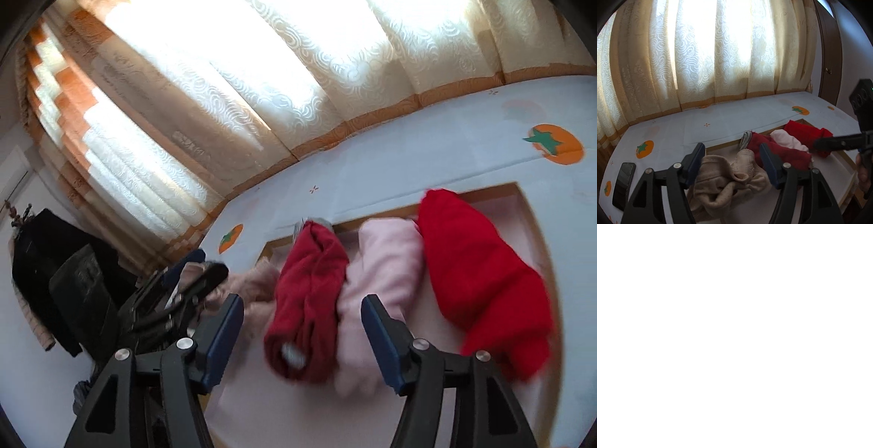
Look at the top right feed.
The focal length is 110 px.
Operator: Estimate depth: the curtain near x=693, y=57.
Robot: 12.6 inches
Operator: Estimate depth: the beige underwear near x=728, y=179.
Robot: 4.4 inches
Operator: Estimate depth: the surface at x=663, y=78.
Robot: 12.5 inches
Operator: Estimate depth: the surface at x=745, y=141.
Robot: 7.8 inches
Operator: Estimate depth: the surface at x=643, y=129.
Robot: 12.5 inches
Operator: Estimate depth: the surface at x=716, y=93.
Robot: 17.2 inches
